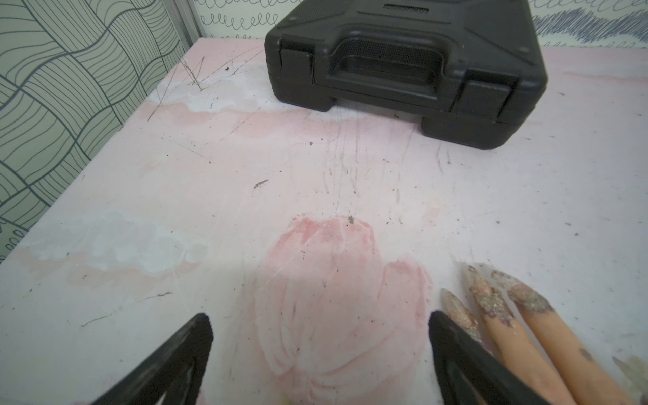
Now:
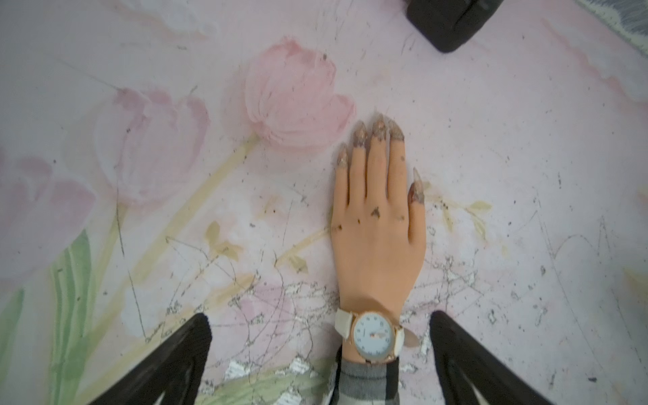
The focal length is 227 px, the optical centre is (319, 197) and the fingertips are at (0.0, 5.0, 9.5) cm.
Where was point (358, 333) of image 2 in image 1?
out of view
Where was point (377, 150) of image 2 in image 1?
[518, 349]
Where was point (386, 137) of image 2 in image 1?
[513, 312]
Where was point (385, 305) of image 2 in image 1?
out of view
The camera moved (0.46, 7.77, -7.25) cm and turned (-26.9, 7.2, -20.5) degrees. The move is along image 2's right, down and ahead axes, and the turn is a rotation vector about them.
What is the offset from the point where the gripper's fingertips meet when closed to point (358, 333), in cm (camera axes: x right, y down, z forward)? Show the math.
Match in image 1: out of view, so can't triangulate
Depth by eye ≈ 17.2 cm
Right of the camera ≈ 3.0 cm
Down from the camera ≈ 9.6 cm
From the fingertips = (right, down, depth) − fingertips = (3.0, 9.6, 17.2) − (0.0, 5.0, 9.5) = (3.0, 4.6, 7.7) cm
Between the fingers? no
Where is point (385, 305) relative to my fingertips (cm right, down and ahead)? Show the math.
Match in image 1: out of view, so can't triangulate
Depth by eye ≈ 19.1 cm
Right of the camera ≈ 5.5 cm
Down from the camera ≈ 8.5 cm
From the fingertips = (right, down, depth) − fingertips = (5.5, 8.5, 19.1) − (0.0, 5.0, 9.5) = (5.5, 3.5, 9.6) cm
Between the fingers? no
